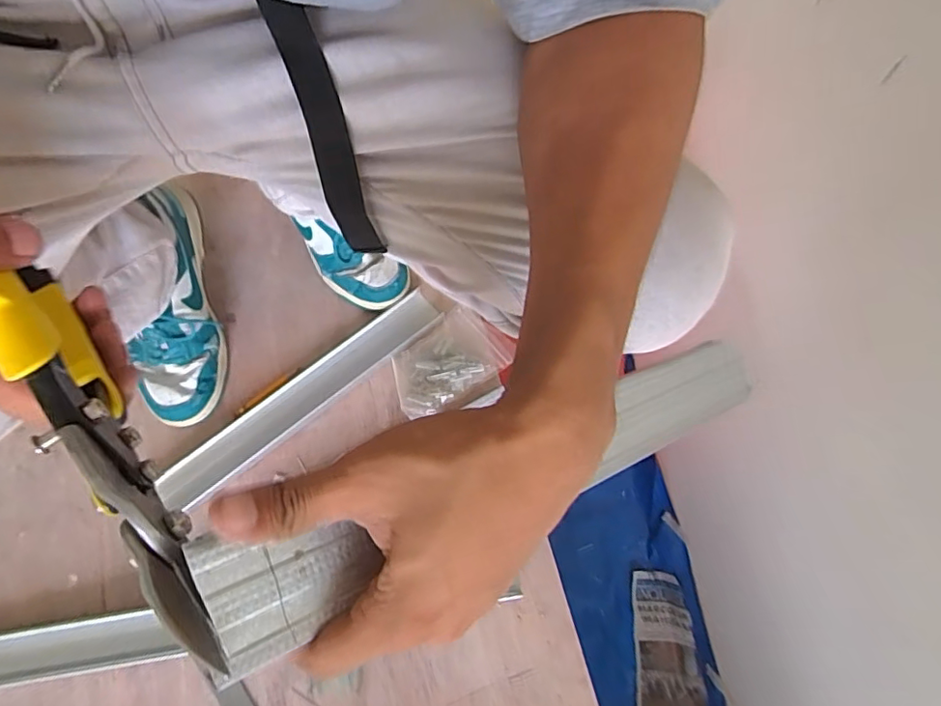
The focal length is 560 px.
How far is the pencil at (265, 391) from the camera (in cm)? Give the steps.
Edge pixels: (236, 415), (293, 372)
Real span across the view ≈ 8.5 cm
Span in pixels = √((293 − 236)² + (415 − 372)²) = 71 px
Distance = focal length × real span / span in pixels = 560 × 8.5 / 71 = 67.0 cm
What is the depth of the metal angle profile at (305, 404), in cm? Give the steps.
Edge pixels: (163, 500), (433, 305)
Real span across the view ≈ 39.0 cm
Span in pixels = √((433 − 163)² + (500 − 305)²) = 333 px
Distance = focal length × real span / span in pixels = 560 × 39.0 / 333 = 65.6 cm
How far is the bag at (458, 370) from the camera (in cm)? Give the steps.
Edge pixels: (392, 359), (510, 359)
Real span across the view ≈ 14.3 cm
Span in pixels = 510 − 392 = 118 px
Distance = focal length × real span / span in pixels = 560 × 14.3 / 118 = 67.9 cm
